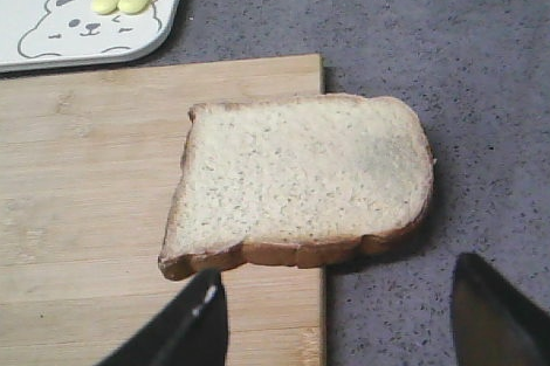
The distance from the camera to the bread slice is 0.30 m.
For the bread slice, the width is 0.14 m.
